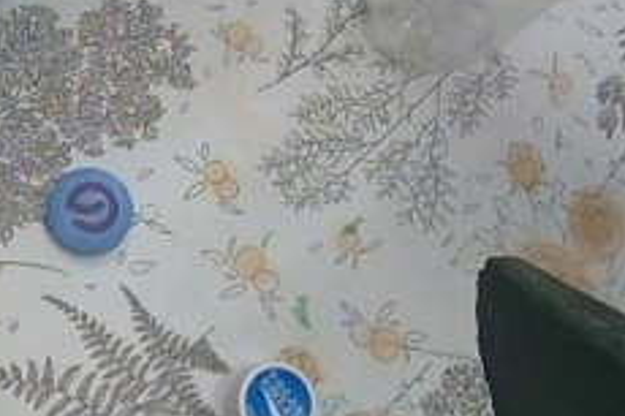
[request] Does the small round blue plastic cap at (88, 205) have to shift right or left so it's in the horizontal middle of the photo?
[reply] right
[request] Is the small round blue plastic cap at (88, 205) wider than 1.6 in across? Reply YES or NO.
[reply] NO
